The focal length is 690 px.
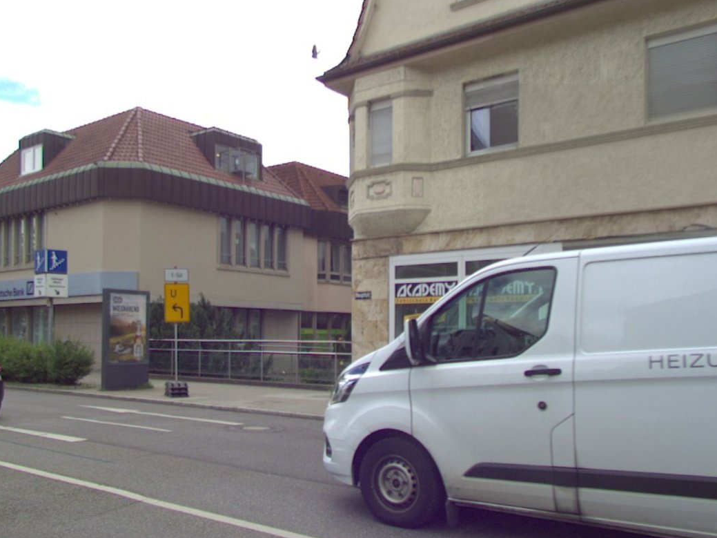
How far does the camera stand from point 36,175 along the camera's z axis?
31614 mm

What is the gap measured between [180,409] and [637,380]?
11.6 m

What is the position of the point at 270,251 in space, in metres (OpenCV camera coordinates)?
(-4.51, -0.83, 34.39)

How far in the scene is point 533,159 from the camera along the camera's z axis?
13690mm

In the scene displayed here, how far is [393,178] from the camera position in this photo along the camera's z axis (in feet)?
48.8

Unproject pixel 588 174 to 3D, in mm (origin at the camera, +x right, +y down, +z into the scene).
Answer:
(4019, -1596, 12813)

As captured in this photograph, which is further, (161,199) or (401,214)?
(161,199)

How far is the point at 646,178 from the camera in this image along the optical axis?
12364 mm

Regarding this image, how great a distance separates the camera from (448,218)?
1451cm

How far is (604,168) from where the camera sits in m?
12.7

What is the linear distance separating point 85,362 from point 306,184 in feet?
80.6

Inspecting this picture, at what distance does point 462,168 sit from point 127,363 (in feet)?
31.8

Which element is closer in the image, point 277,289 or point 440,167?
point 440,167

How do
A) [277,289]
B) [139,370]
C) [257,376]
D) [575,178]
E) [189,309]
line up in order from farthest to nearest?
[277,289] > [257,376] > [139,370] > [189,309] > [575,178]

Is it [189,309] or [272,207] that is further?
[272,207]

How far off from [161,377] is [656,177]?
16.9 m

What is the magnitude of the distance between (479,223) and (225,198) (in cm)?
1880

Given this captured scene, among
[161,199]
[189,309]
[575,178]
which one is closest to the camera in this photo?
[575,178]

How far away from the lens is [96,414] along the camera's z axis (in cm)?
1264

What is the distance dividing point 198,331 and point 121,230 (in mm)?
6801

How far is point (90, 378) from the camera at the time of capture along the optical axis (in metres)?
18.4

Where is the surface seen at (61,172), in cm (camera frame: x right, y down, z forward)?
(-1319, -419, 2962)

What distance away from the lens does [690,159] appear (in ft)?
39.3
